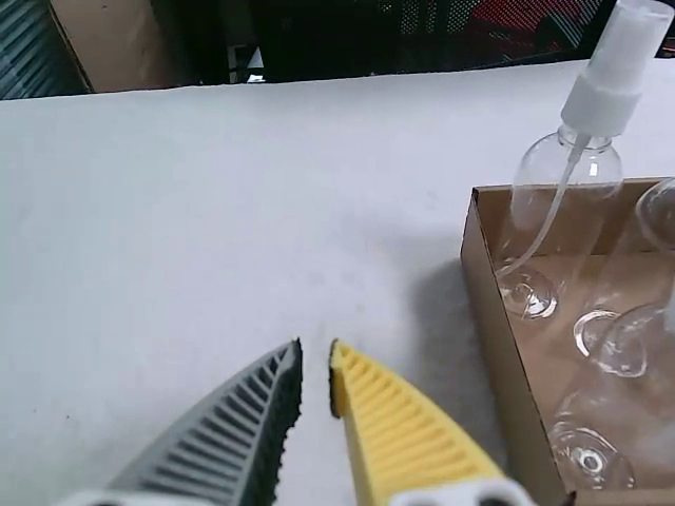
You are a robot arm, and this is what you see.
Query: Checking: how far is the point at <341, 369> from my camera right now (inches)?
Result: 4.7 in
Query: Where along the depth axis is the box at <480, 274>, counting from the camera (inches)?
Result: 9.3 in
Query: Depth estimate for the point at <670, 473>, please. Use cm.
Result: 19.4 cm
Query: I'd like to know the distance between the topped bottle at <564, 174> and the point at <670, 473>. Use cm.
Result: 13.0 cm
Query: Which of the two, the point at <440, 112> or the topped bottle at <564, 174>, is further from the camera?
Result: the point at <440, 112>
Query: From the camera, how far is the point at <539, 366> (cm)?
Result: 23.6 cm
